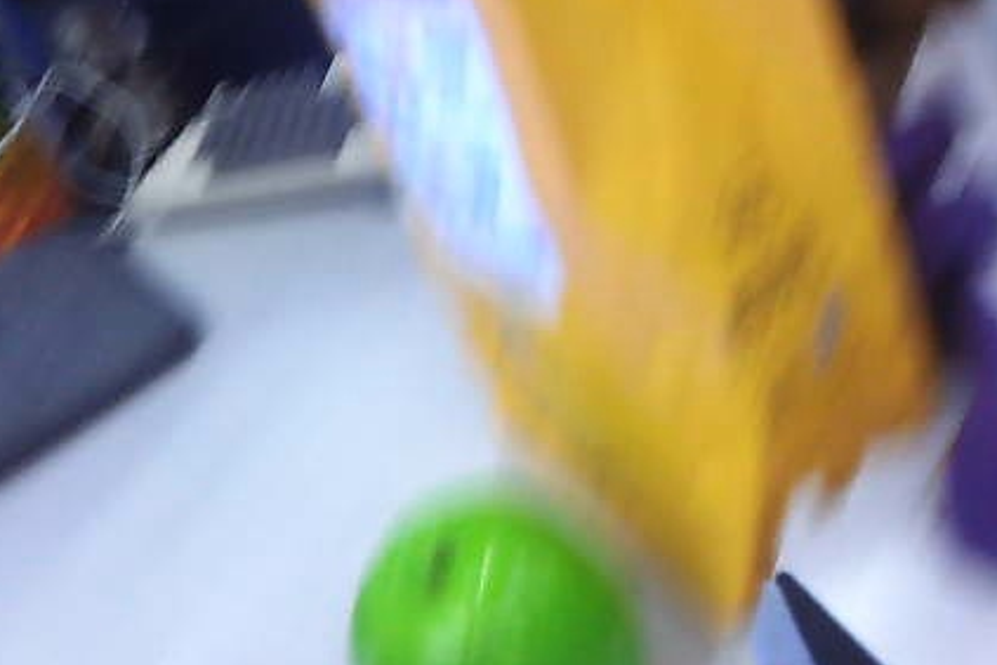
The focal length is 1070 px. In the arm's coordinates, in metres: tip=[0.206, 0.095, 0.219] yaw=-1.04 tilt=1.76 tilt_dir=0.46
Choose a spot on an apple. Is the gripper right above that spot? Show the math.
Apple: pixel (496, 626)
Going straight down, the gripper lands: below the picture
Gap right in the picture ≈ -0.028 m
Gap up in the picture ≈ 0.144 m
Picture right, in the arm's axes = (cos(yaw), sin(yaw)) = (cos(-1.04), sin(-1.04)) = (0.506, -0.862)
Picture up, in the arm's axes = (-sin(yaw), cos(yaw)) = (0.862, 0.506)
Move = gap right * picture right + gap up * picture up = -0.028 * (0.506, -0.862) + 0.144 * (0.862, 0.506) = (0.110, 0.097) m
Target = tip + move = (0.206, 0.095) + (0.110, 0.097) = (0.316, 0.192) m
Distance to move = sqrt(0.110^2 + 0.097^2) = 0.147 m
Lined up (within 0.02 m)? 0.147 >= 0.02, so no
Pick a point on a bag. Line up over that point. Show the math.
Bag: pixel (628, 86)
Going straight down, the gripper lands: below the picture
Gap right in the picture ≈ 0.047 m
Gap up in the picture ≈ 0.188 m
Picture right, in the arm's axes = (cos(yaw), sin(yaw)) = (cos(-1.04), sin(-1.04)) = (0.506, -0.862)
Picture up, in the arm's axes = (-sin(yaw), cos(yaw)) = (0.862, 0.506)
Move = gap right * picture right + gap up * picture up = 0.047 * (0.506, -0.862) + 0.188 * (0.862, 0.506) = (0.186, 0.055) m
Target = tip + move = (0.206, 0.095) + (0.186, 0.055) = (0.392, 0.150) m
Distance to move = sqrt(0.186^2 + 0.055^2) = 0.194 m
Lined up before the move (within 0.02 m)? 0.194 >= 0.02, so no
